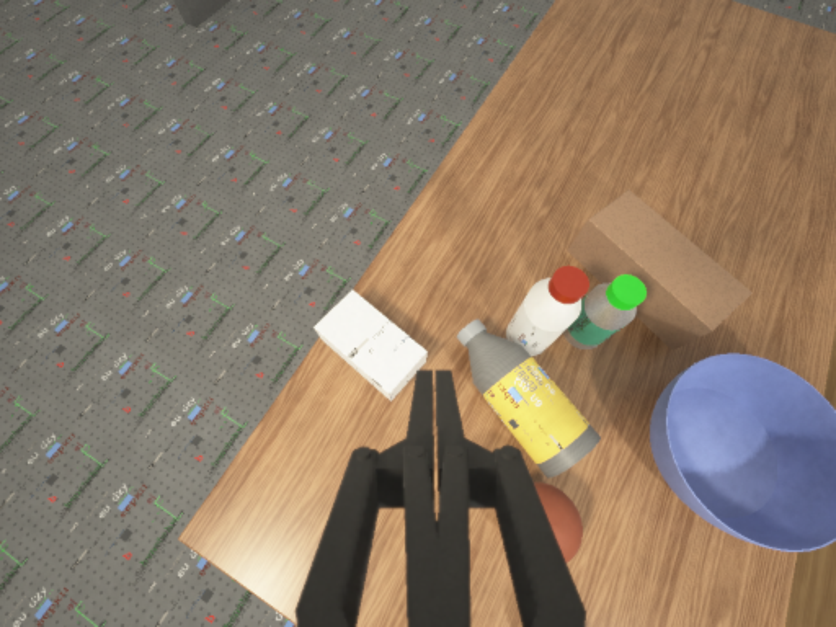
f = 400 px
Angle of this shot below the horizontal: 67°
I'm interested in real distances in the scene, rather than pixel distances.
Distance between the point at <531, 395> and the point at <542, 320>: 6.9 centimeters
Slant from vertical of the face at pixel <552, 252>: 90°
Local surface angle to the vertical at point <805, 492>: 22°
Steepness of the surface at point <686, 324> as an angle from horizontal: 90°
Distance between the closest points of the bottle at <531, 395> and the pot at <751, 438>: 5.0 centimeters
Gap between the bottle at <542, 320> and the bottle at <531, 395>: 0.6 centimeters
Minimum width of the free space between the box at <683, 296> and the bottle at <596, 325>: 3.9 centimeters
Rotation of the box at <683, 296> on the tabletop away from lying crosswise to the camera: 52°
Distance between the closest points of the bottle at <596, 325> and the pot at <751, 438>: 6.5 centimeters
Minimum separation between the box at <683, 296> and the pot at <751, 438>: 2.4 centimeters
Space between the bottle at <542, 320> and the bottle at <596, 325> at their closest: 1.6 centimeters
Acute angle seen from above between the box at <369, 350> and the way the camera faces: 52°
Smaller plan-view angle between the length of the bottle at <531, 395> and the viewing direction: 38°
